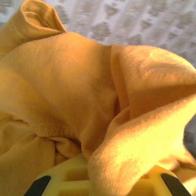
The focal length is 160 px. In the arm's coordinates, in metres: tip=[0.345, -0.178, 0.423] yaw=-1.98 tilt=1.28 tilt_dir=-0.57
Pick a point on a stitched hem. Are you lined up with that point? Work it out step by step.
Stitched hem: at (50, 130)
Where the gripper would land if lowered straight down: (105, 156)
Error right in the image ≈ -0.033 m
Error up in the image ≈ 0.025 m
Image right, in the arm's axes = (cos(yaw), sin(yaw)) = (cos(-1.98), sin(-1.98)) = (-0.398, -0.917)
Image up, in the arm's axes = (-sin(yaw), cos(yaw)) = (0.917, -0.398)
Move = error right * image right + error up * image up = -0.033 * (-0.398, -0.917) + 0.025 * (0.917, -0.398) = (0.036, 0.020) m
Target = tip + move = (0.345, -0.178) + (0.036, 0.020) = (0.381, -0.158) m
Length of the move = sqrt(0.036^2 + 0.020^2) = 0.041 m
Lined up (within 0.02 m)? 0.041 >= 0.02, so no
